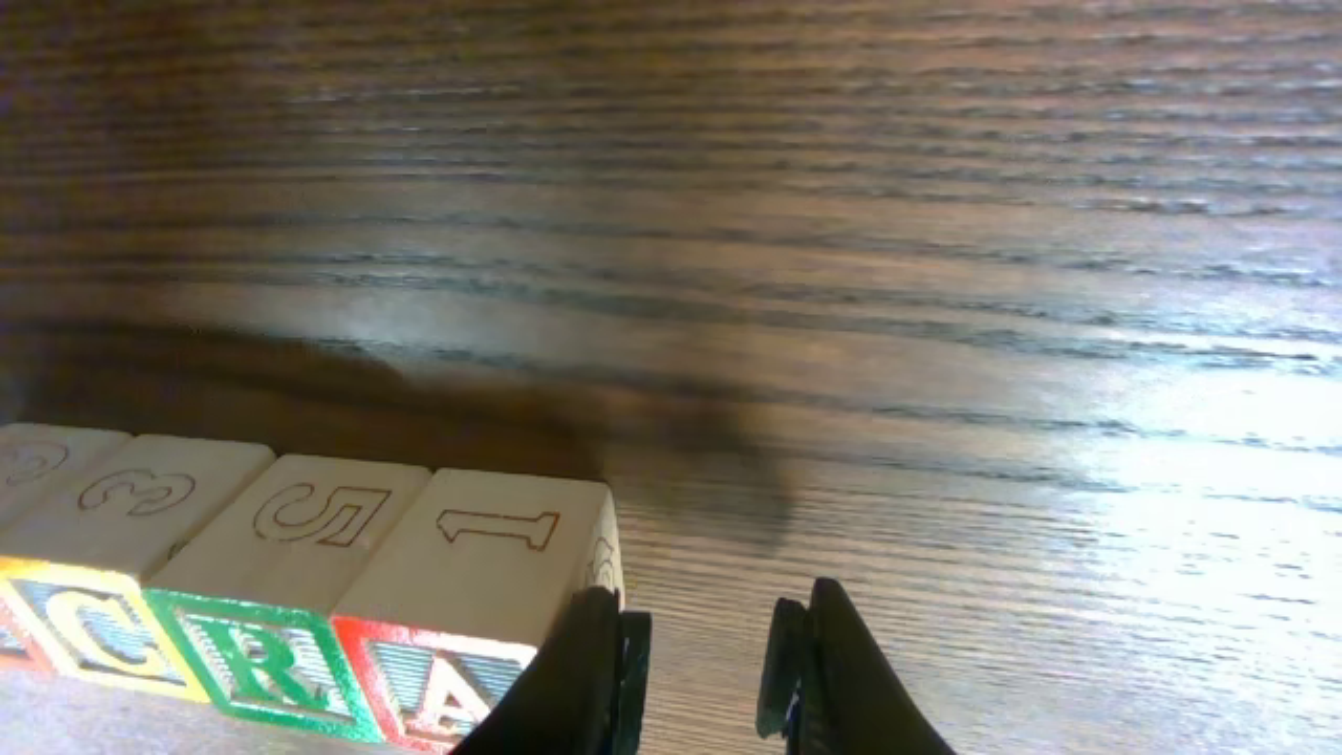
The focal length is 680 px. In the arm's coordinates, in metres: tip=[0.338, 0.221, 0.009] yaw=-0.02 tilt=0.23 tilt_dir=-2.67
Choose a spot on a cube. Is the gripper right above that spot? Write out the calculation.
Cube: pixel (506, 542)
Where the gripper would land: (686, 536)
Gap right in the picture: about -0.023 m
Gap up in the picture: about 0.010 m
Picture right, in the arm's axes = (cos(yaw), sin(yaw)) = (cos(-0.02), sin(-0.02)) = (1.000, -0.020)
Picture up, in the arm's axes = (-sin(yaw), cos(yaw)) = (0.020, 1.000)
Move = gap right * picture right + gap up * picture up = -0.023 * (1.000, -0.020) + 0.010 * (0.020, 1.000) = (-0.023, 0.010) m
Goal = tip + move = (0.338, 0.221) + (-0.023, 0.010) = (0.315, 0.231) m
Distance to move = sqrt((-0.023)^2 + 0.010^2) = 0.025 m
Lined up (within 0.02 m)? 0.025 >= 0.02, so no
